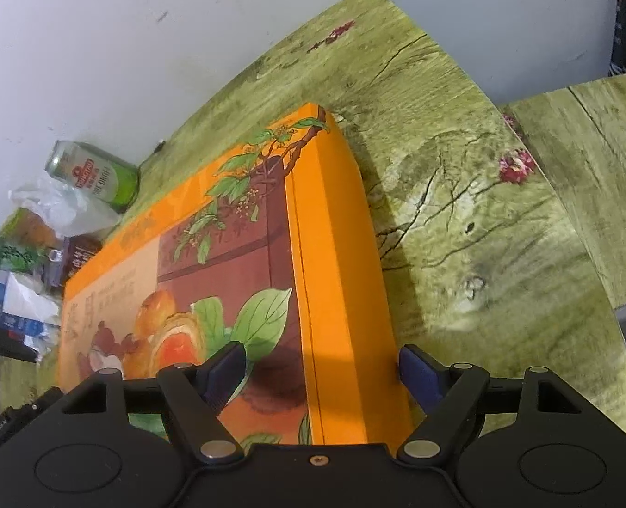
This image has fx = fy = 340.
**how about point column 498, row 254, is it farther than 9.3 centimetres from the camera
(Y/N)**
Y

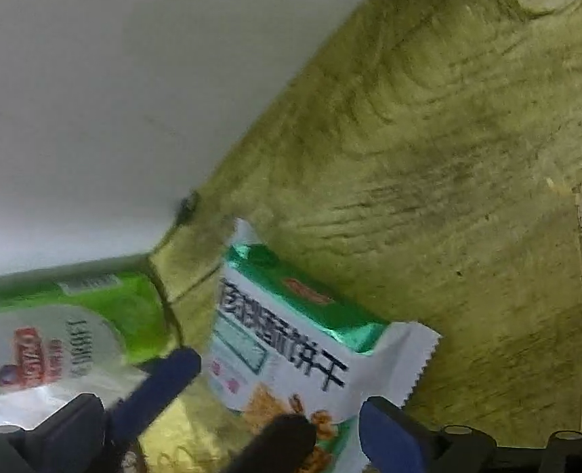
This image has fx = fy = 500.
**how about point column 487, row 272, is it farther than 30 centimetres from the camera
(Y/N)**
N

